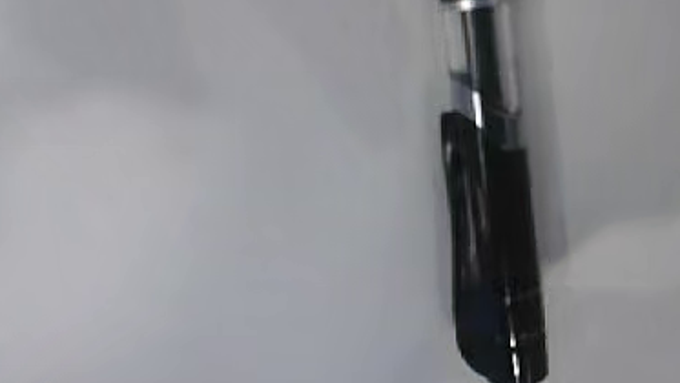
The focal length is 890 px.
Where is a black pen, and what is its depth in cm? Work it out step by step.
Location: (498, 310)
Edge pixels: (441, 133), (519, 127)
Span in pixels = sqrt((519 - 441)**2 + (133 - 127)**2) = 78 px
True span ~ 1.3 cm
Depth = focal length * true span / span in pixels = 890 * 1.3 / 78 = 14.8 cm
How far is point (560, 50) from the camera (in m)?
0.15
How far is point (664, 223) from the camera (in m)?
0.16
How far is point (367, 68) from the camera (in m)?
0.15
